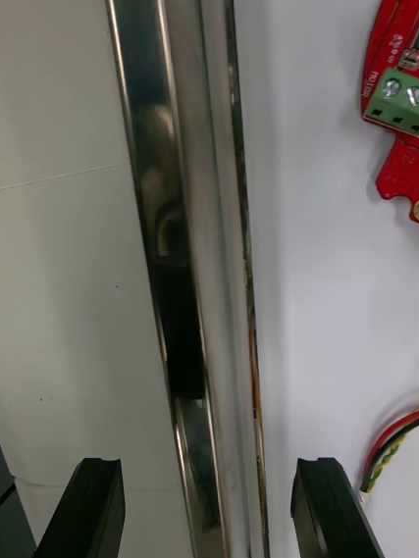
what is distance of the point near (174,166) to the camera
Use inches. Roughly is fine. Number only.
=> 3
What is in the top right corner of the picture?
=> It is part of a red circuit board with a green screw terminal block.
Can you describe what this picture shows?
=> A gripper's two dark fingers point over pale surfaces divided by a long shiny metal strip, with some electronics and wires partly in view at the right.
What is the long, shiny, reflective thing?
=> A metal strip or rail
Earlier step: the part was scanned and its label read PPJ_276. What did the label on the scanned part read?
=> PPJ_276
